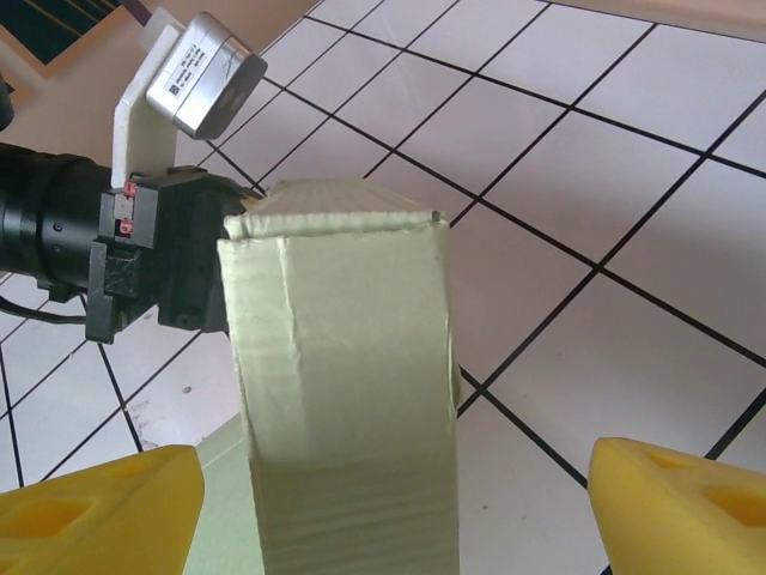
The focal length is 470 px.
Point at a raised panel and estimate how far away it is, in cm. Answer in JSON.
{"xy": [341, 359], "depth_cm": 8.4}
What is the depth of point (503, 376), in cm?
26.8
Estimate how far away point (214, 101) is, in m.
0.18
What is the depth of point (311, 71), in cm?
51.8
